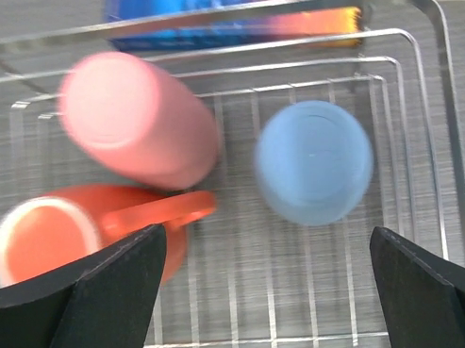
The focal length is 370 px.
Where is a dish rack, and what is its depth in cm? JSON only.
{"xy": [268, 326], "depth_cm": 30.3}
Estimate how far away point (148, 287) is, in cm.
12.8
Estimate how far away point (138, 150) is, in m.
0.192
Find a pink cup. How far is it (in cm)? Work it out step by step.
Position in the image: (127, 112)
Edges: (108, 167), (170, 74)
Apparent size = √((170 − 108)² + (167 − 74)²) = 112 px
Actual size ≈ 6.1 cm
Depth = focal length × actual size / apparent size = 370 × 6.1 / 112 = 20.2 cm
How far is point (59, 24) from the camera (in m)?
0.330
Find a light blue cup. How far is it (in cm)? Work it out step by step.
Position in the image: (314, 161)
Edges: (314, 101), (314, 224)
Apparent size = 224 − 101 = 123 px
Actual size ≈ 6.3 cm
Depth = focal length × actual size / apparent size = 370 × 6.3 / 123 = 19.0 cm
